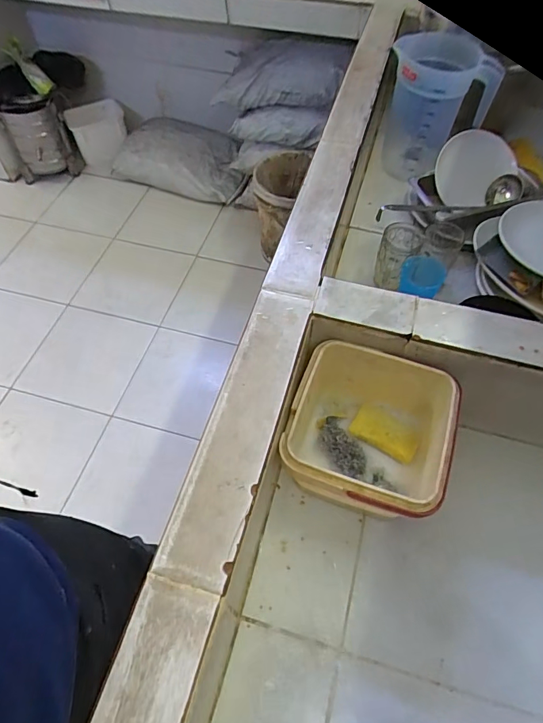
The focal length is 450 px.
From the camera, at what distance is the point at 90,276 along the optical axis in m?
2.055

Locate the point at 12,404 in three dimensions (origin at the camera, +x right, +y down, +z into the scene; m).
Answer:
(-0.938, 0.156, 1.619)

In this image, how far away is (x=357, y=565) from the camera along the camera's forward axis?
2.160 feet

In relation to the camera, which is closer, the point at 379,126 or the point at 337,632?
the point at 337,632

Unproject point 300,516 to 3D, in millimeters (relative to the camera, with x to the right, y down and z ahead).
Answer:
(45, 240, 689)

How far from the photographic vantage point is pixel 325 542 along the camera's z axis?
67.4cm

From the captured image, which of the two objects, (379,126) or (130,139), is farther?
(130,139)

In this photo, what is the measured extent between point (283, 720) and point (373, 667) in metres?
0.130

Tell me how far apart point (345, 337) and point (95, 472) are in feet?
3.812

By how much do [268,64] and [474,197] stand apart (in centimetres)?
95.8

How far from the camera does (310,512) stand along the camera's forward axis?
0.692 metres

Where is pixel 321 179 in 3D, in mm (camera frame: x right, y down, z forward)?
(87, -320, 784)

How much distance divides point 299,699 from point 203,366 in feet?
4.285

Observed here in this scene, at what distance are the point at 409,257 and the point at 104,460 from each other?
118.8 centimetres

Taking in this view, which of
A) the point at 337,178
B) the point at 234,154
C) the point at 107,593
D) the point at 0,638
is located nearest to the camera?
the point at 0,638

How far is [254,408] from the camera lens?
1.808ft

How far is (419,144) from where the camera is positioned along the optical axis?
3.463 ft

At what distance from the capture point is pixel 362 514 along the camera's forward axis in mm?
691

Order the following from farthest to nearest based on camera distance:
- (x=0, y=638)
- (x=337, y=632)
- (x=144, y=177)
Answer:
(x=144, y=177), (x=337, y=632), (x=0, y=638)

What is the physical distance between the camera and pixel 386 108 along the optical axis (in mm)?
1088

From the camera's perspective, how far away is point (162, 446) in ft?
5.117

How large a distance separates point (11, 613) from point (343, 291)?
0.533 m

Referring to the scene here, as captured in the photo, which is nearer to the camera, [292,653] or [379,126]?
[292,653]
